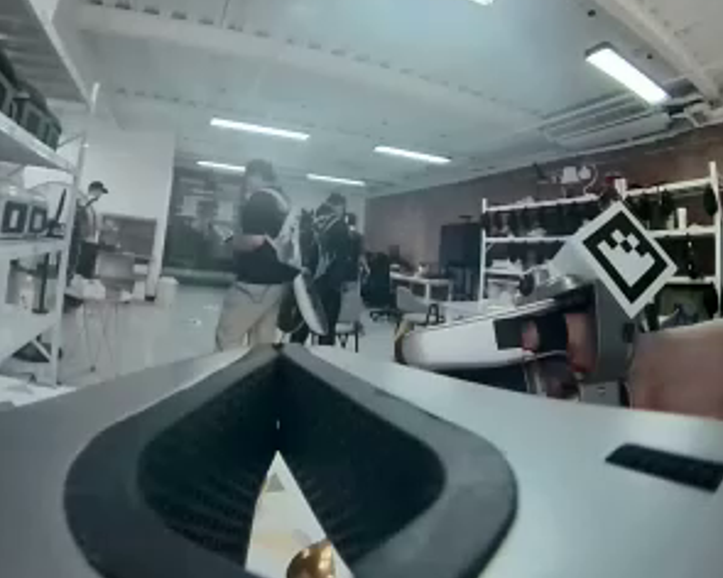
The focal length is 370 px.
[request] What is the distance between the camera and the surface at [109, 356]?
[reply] 278 centimeters
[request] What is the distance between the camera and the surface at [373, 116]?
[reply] 412 centimeters
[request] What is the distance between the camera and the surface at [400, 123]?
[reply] 428 centimeters
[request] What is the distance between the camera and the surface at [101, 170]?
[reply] 402 centimeters
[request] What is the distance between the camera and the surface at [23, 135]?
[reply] 85 centimeters
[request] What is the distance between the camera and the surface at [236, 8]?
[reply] 205 centimeters
